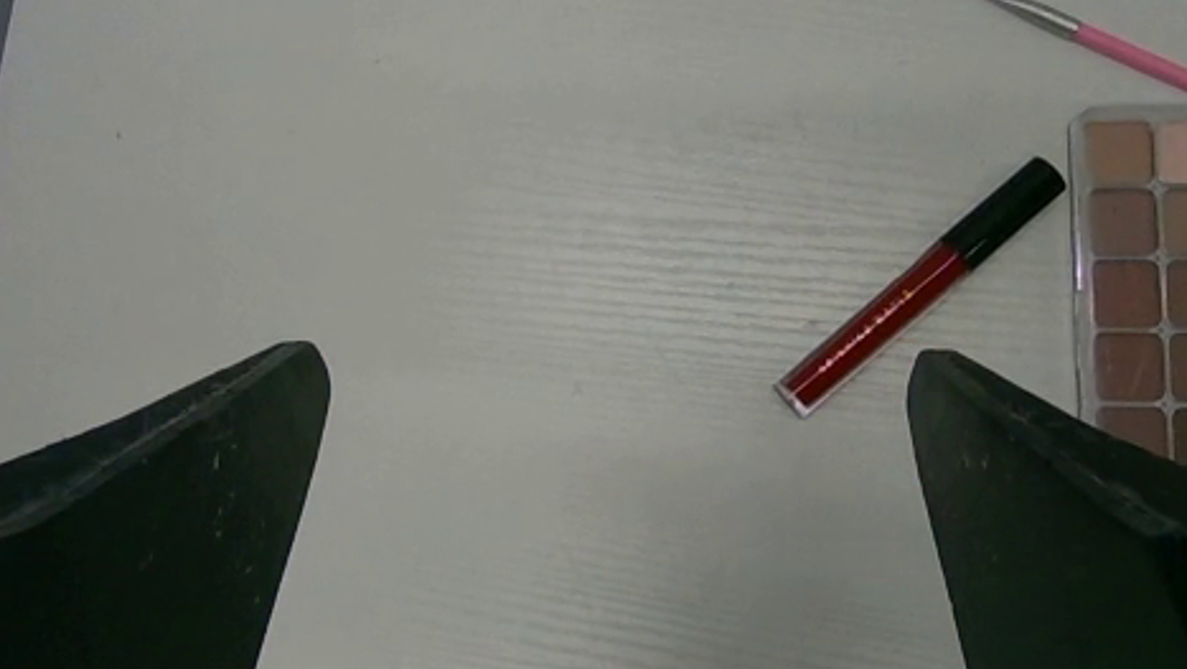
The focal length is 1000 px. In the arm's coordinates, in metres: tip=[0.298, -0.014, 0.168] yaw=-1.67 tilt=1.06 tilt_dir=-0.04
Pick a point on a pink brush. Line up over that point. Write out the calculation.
Pink brush: pixel (1145, 59)
Where the gripper would land: (694, 399)
Offset right in the picture ~ 0.136 m
Offset up in the picture ~ 0.100 m
Picture right, in the arm's axes = (cos(yaw), sin(yaw)) = (cos(-1.67), sin(-1.67)) = (-0.099, -0.995)
Picture up, in the arm's axes = (-sin(yaw), cos(yaw)) = (0.995, -0.099)
Move = offset right * picture right + offset up * picture up = 0.136 * (-0.099, -0.995) + 0.100 * (0.995, -0.099) = (0.086, -0.145) m
New position = tip + move = (0.298, -0.014) + (0.086, -0.145) = (0.384, -0.159) m
Length of the move = sqrt(0.086**2 + (-0.145)**2) = 0.169 m
Lined up before moving (within 0.02 m)? 0.169 >= 0.02, so no
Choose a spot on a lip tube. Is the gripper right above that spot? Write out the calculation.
Lip tube: pixel (918, 283)
Where the gripper would land: (694, 399)
Offset right in the picture ~ 0.066 m
Offset up in the picture ~ 0.033 m
Picture right, in the arm's axes = (cos(yaw), sin(yaw)) = (cos(-1.67), sin(-1.67)) = (-0.099, -0.995)
Picture up, in the arm's axes = (-sin(yaw), cos(yaw)) = (0.995, -0.099)
Move = offset right * picture right + offset up * picture up = 0.066 * (-0.099, -0.995) + 0.033 * (0.995, -0.099) = (0.026, -0.069) m
New position = tip + move = (0.298, -0.014) + (0.026, -0.069) = (0.324, -0.083) m
Length of the move = sqrt(0.026**2 + (-0.069)**2) = 0.074 m
Lined up (within 0.02 m)? 0.074 >= 0.02, so no
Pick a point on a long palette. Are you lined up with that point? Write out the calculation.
Long palette: pixel (1185, 298)
Where the gripper would land: (694, 399)
Offset right in the picture ~ 0.142 m
Offset up in the picture ~ 0.028 m
Picture right, in the arm's axes = (cos(yaw), sin(yaw)) = (cos(-1.67), sin(-1.67)) = (-0.099, -0.995)
Picture up, in the arm's axes = (-sin(yaw), cos(yaw)) = (0.995, -0.099)
Move = offset right * picture right + offset up * picture up = 0.142 * (-0.099, -0.995) + 0.028 * (0.995, -0.099) = (0.014, -0.144) m
New position = tip + move = (0.298, -0.014) + (0.014, -0.144) = (0.312, -0.158) m
Length of the move = sqrt(0.014**2 + (-0.144)**2) = 0.145 m
Lined up (within 0.02 m)? 0.145 >= 0.02, so no
